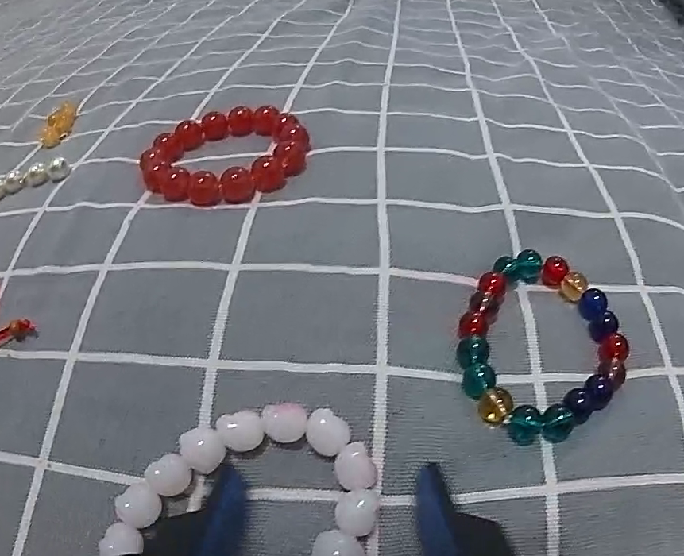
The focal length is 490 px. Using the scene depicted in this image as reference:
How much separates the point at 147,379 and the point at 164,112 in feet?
0.579

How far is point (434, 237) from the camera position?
175 millimetres

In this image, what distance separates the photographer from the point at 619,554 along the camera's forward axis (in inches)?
3.93

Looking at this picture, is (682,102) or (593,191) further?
(682,102)

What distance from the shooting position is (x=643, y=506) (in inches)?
4.24

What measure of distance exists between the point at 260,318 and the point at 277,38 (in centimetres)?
27.3

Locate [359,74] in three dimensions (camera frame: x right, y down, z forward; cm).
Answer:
(1.1, -12.5, 27.9)

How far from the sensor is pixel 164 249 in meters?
0.171

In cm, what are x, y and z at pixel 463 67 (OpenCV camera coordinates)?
(7.9, -14.1, 29.6)

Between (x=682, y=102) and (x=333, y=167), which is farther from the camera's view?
(x=682, y=102)

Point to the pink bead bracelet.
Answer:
(243,524)

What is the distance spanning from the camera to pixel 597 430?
0.124m

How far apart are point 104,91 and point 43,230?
160 millimetres

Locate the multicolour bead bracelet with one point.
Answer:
(545, 349)

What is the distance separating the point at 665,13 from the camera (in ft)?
1.786

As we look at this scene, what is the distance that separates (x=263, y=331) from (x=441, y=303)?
5.7cm

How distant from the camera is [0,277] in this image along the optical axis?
16.5 centimetres

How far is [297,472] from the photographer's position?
120 millimetres

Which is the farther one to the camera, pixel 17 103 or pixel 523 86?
pixel 17 103
